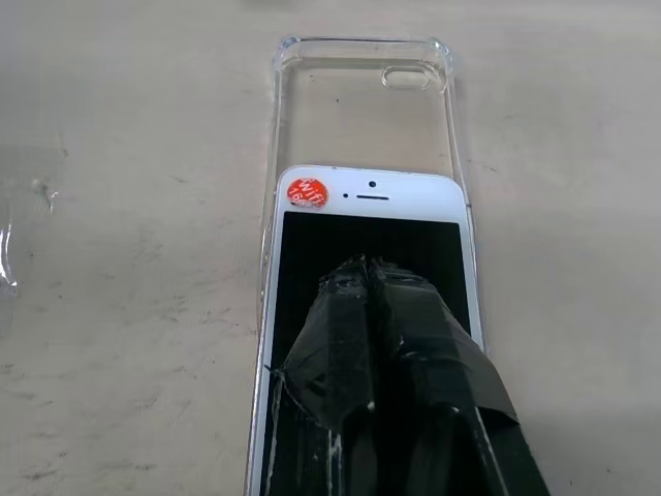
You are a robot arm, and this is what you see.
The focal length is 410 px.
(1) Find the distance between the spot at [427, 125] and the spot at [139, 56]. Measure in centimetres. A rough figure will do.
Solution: 9 centimetres
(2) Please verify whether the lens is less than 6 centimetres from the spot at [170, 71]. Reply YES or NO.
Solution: NO
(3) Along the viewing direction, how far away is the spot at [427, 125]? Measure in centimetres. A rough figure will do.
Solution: 13 centimetres
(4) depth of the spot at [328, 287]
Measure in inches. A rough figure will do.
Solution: 4 inches
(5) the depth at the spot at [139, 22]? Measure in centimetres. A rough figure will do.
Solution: 13 centimetres
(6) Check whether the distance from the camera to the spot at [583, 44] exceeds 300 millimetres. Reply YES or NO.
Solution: NO
